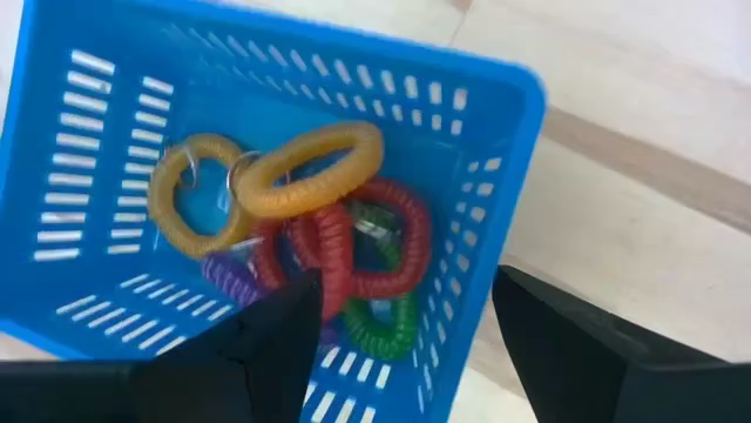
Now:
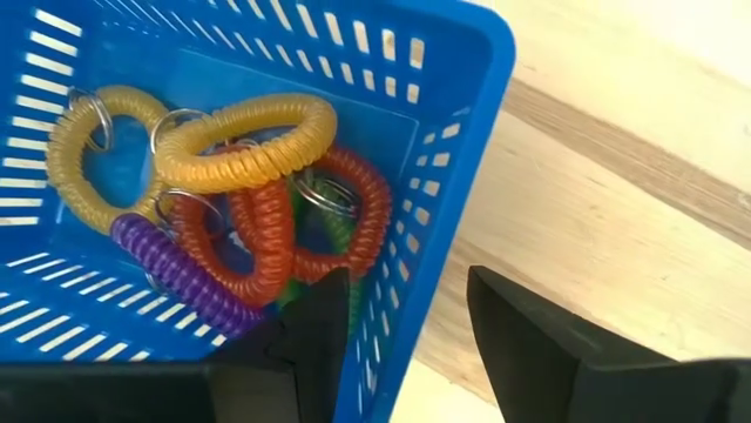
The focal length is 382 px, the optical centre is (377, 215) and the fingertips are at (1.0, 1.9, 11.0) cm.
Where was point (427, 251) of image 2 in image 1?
[477, 269]
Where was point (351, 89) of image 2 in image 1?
[400, 125]
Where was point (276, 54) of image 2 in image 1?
[335, 99]
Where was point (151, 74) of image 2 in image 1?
[230, 121]
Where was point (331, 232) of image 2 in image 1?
[382, 253]
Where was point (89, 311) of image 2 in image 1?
[186, 323]
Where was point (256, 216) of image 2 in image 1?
[320, 241]
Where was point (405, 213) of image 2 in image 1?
[453, 234]
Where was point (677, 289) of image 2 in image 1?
[724, 297]
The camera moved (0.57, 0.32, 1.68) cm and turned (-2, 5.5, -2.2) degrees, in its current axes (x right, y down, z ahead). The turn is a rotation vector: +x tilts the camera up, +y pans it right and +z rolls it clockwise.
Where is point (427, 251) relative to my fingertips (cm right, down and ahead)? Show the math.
In image 1: (477, 269)
Lens distortion: small
Without the rotation = (477, 269) rotated by (2, -5.5, 2.2) degrees = (436, 258)
Parallax in x = 436 − 427 = 9 px, too small to triangulate
Depth by eye ≈ 8.1 cm
Right of the camera = (x − centre x) × depth / focal length = (427 − 377) × 8.1 / 382 = 1.1 cm
Down from the camera = (y − centre y) × depth / focal length = (251 − 215) × 8.1 / 382 = 0.8 cm
Offset = (right, down, depth) − fingertips = (1.1, 0.8, 8.1) − (1.0, 1.9, 11.0) = (0.1, -1.1, -2.9) cm
Between the fingers? no
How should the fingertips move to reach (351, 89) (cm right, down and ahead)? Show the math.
In image 1: (400, 125)
Lens distortion: small
Without the rotation = (400, 125) rotated by (2, -5.5, 2.2) degrees = (367, 111)
Parallax in y = 111 − 89 = 22 px
Pixels from centre = 111 − 215 = -104 px
Depth = (focal length × move down − pixels from centre × move ahead) / parallax = (382 × 0.32 − (-104) × 1.68) / 22 = (122.24 − (-174.72)) / 22 = 296.96 / 22 = 13.5 cm
Right of the camera = (x − centre x) × depth / focal length = (351 − 377) × 13.5 / 382 = -0.9 cm
Down from the camera = (y − centre y) × depth / focal length = (89 − 215) × 13.5 / 382 = -4.5 cm
Offset = (right, down, depth) − fingertips = (-0.9, -4.5, 13.5) − (1.0, 1.9, 11.0) = (-1.9, -6.4, 2.5) cm
Between the fingers? no
